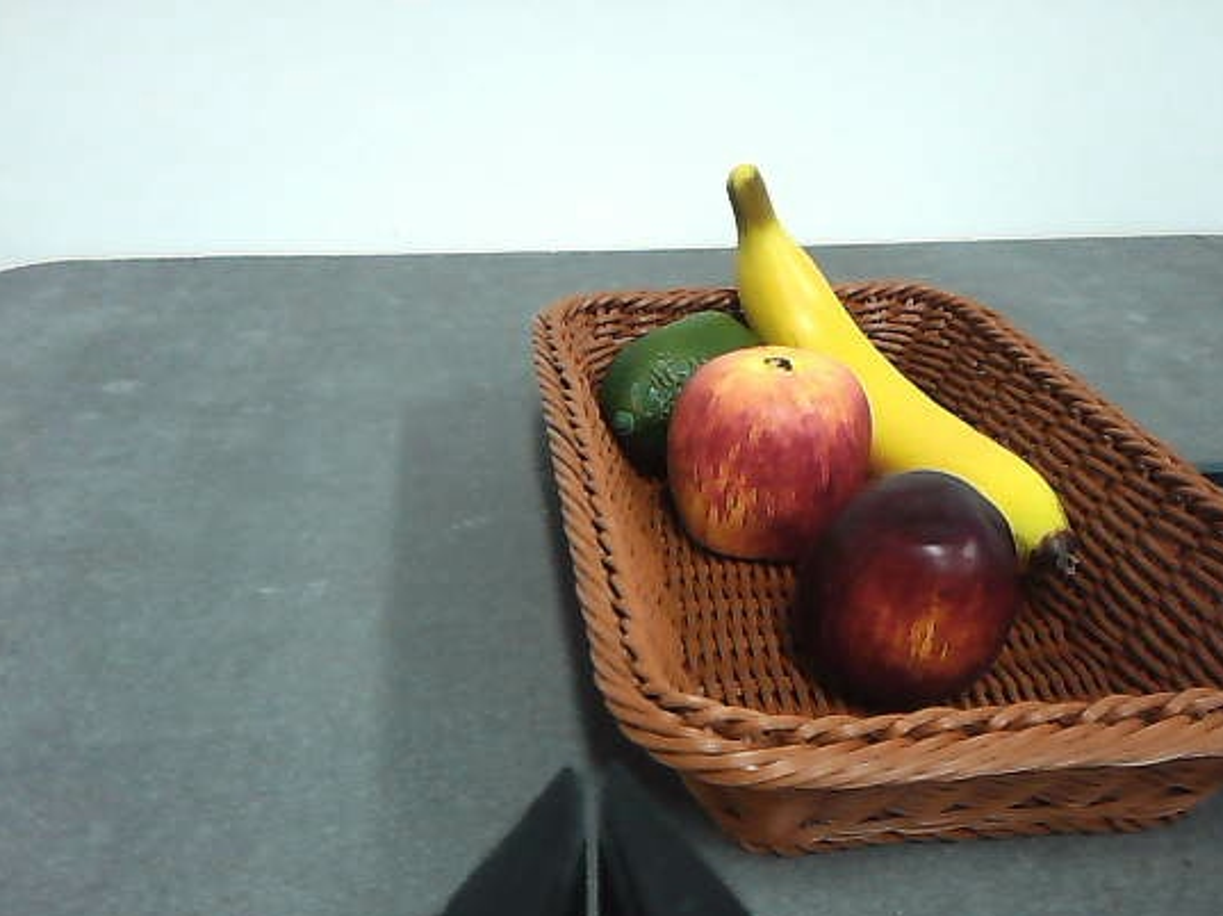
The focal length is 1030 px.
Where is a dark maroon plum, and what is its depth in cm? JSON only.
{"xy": [907, 584], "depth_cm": 27.3}
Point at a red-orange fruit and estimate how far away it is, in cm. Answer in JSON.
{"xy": [768, 447], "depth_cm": 33.1}
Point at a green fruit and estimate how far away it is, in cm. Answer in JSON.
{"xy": [661, 377], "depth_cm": 39.6}
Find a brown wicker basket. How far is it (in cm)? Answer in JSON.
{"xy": [645, 661], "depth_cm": 23.3}
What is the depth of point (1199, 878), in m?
0.27
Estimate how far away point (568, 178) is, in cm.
70.1
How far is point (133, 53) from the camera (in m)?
0.63
